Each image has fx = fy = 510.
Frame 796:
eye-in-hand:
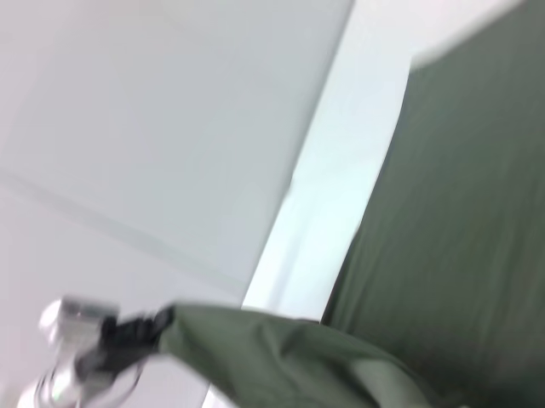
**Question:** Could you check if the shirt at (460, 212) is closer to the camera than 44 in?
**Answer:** yep

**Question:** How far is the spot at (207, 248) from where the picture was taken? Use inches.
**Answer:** 38.4

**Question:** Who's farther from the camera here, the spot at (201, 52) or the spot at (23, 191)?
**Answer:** spot at (201, 52)

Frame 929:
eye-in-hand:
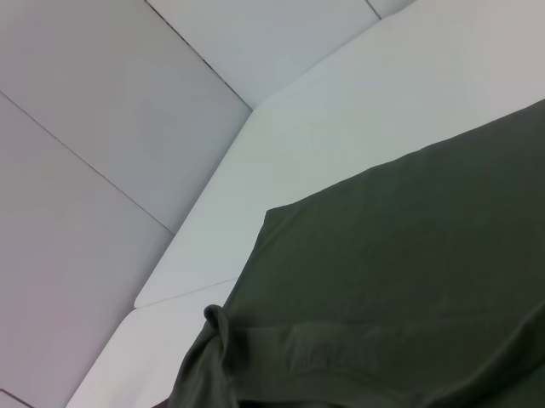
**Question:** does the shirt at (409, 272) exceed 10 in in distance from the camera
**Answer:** yep

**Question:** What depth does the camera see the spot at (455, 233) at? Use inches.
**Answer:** 16.4

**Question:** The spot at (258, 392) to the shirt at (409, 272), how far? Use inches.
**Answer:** 6.9

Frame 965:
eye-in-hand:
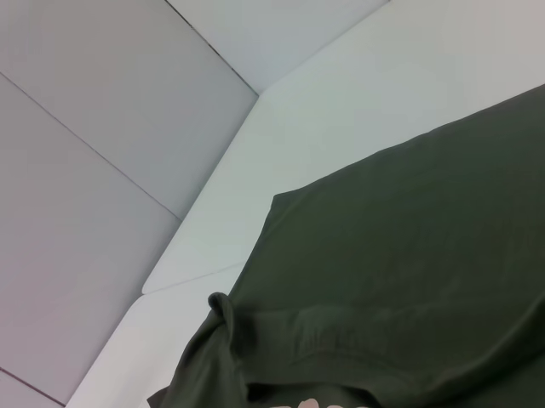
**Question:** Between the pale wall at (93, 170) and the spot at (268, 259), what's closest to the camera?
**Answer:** spot at (268, 259)

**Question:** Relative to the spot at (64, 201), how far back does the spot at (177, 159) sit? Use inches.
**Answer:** 6.7

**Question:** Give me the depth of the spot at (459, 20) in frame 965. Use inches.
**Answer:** 26.8

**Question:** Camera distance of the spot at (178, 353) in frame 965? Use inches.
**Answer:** 25.6

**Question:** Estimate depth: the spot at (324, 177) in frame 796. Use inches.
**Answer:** 34.7

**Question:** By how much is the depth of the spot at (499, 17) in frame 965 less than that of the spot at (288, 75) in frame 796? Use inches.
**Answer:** 19.0

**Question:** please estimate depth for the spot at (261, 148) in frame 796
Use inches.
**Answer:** 41.1

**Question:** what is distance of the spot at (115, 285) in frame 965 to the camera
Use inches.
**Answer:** 36.7

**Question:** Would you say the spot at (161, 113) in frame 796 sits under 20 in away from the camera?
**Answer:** nope

